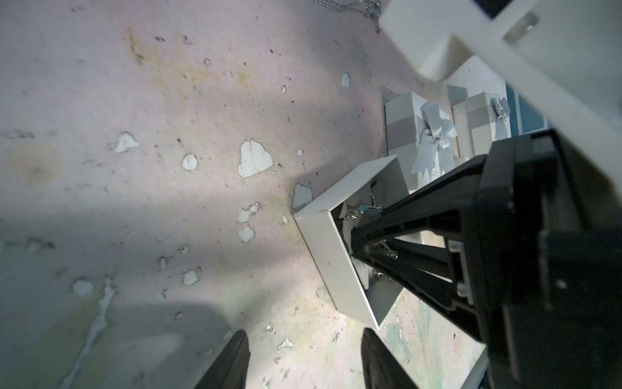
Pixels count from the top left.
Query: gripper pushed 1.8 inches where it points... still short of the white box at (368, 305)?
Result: No.
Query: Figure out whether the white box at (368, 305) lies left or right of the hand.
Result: Right.
